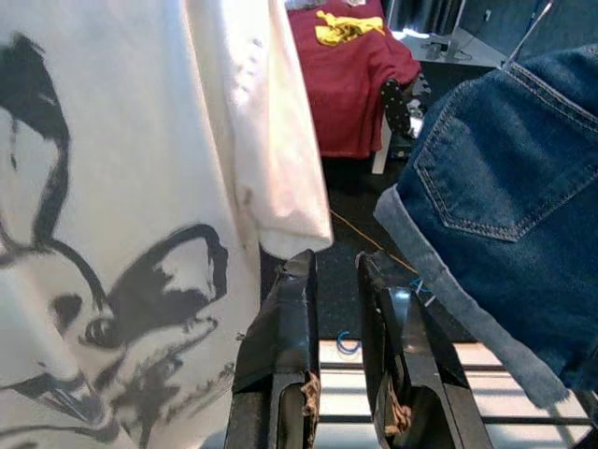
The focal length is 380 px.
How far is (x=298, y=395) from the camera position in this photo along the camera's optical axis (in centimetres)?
6.2

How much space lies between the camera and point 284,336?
0.223 feet

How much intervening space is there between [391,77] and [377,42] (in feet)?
0.660

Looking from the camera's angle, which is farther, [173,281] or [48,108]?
[173,281]

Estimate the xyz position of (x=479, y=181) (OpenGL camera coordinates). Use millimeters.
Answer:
(162, 35, -337)

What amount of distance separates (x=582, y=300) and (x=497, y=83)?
0.634 feet

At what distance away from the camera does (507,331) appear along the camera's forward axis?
34.0 centimetres

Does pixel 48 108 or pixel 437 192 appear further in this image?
pixel 437 192

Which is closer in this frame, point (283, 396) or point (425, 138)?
point (283, 396)

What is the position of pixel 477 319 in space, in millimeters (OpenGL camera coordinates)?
(166, -92, -347)

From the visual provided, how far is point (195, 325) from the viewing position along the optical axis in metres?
0.351

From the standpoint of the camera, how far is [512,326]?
339 millimetres

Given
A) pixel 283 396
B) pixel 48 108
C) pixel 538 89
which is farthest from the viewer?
pixel 538 89

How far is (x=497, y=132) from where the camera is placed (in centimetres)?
32.5

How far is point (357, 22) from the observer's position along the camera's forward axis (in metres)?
1.327

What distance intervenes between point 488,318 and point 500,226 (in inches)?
3.36

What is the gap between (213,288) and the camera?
0.337 metres

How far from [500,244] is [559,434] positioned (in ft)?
2.554

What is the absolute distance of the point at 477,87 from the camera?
0.322m

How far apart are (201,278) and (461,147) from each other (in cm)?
26.0

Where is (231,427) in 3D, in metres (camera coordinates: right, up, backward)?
(-0.011, -0.034, -0.061)

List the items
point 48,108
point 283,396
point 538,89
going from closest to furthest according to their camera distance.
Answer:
point 283,396, point 48,108, point 538,89

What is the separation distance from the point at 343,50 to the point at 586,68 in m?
1.100
